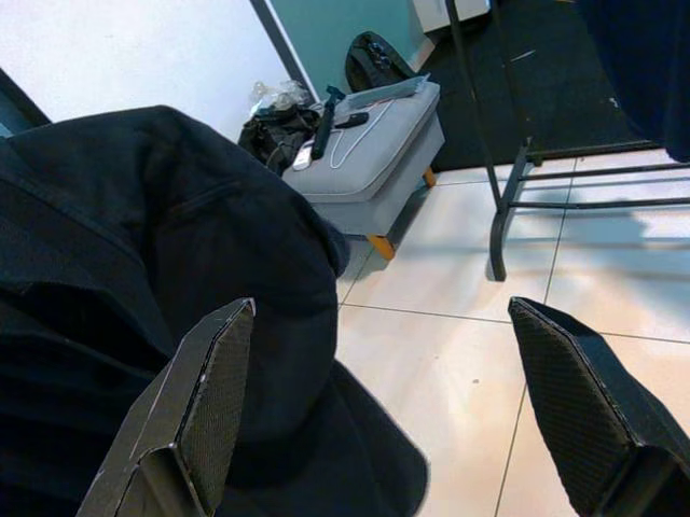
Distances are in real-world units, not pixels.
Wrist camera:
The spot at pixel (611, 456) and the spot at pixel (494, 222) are 102.6 cm apart.
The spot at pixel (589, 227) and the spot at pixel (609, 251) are 9.0 cm apart.
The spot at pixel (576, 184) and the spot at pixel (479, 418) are 69.0 cm apart.
